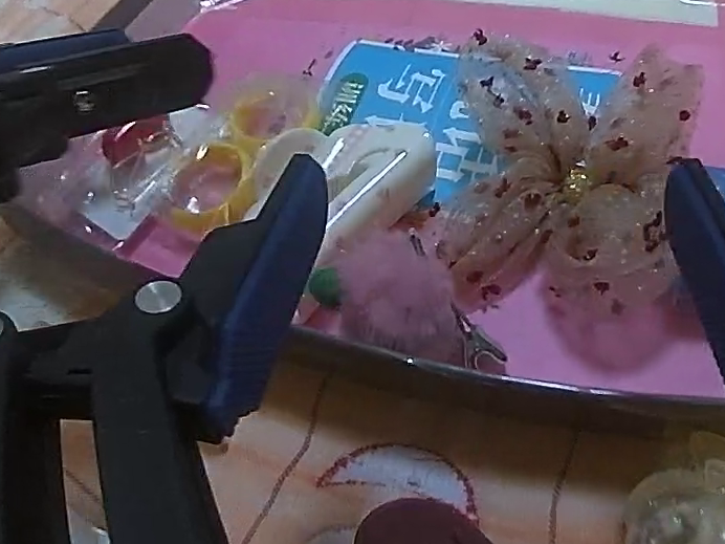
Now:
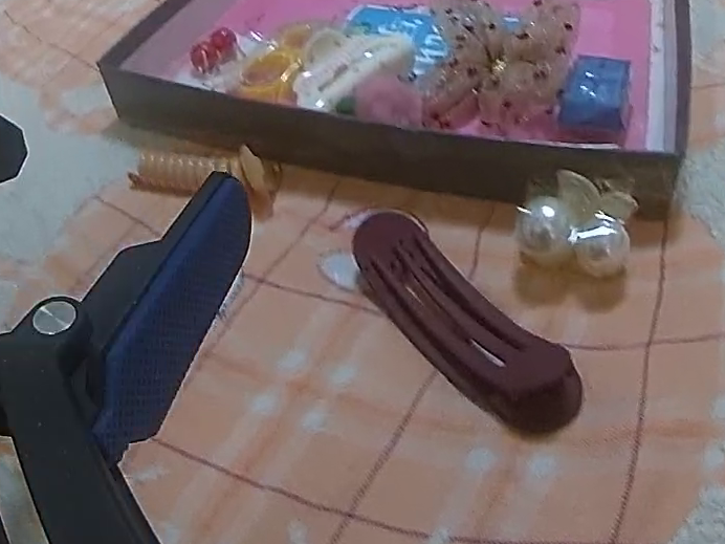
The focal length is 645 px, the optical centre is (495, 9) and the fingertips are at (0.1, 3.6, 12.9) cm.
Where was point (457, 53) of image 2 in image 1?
[506, 165]
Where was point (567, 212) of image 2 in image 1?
[714, 517]
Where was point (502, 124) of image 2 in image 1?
[585, 303]
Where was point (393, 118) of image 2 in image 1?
[404, 331]
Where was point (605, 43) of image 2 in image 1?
[718, 110]
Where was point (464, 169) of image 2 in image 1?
[529, 401]
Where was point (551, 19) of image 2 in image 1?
[658, 104]
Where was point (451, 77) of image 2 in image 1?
[498, 211]
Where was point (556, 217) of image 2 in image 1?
[696, 529]
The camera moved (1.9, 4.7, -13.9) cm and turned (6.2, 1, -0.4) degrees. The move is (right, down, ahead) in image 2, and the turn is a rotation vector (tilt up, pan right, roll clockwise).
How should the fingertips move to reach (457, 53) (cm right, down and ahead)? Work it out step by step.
In image 1: (506, 165)
Lens distortion: small
Corrected for the turn = (506, 165) rotated by (-6.2, -1, 0.4) degrees = (494, 241)
Parallax in y = 241 - 53 = 188 px
Pixels from centre = 241 - 9 = 232 px
Depth = (focal length × move down - pixels from centre × move ahead) / parallax = (645 × 4.7 - 232 × (-13.9)) / 188 = (3031.5 - (-3224.8)) / 188 = 6256.3 / 188 = 33.3 cm
Right of the camera = (x - centre x) × depth / focal length = (457 - 495) × 33.3 / 645 = -2.0 cm
Down from the camera = (y - centre y) × depth / focal length = (53 - 9) × 33.3 / 645 = 2.3 cm
From the fingertips = (right, down, depth) - fingertips = (-2.0, 2.3, 33.3) - (0.1, 3.6, 12.9) = (-2.1, -1.3, 20.4) cm
Would the fingertips close on that exact spot? no
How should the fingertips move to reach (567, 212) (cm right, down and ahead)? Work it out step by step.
In image 1: (714, 517)
Lens distortion: too large to triangulate
Depth by eye ≈ 22.9 cm
Right of the camera ≈ 2.6 cm
Down from the camera ≈ 7.5 cm
From the fingertips = (right, down, depth) - fingertips = (2.6, 7.5, 22.9) - (0.1, 3.6, 12.9) = (2.5, 3.9, 10.0) cm
Would the fingertips close on that exact spot? no
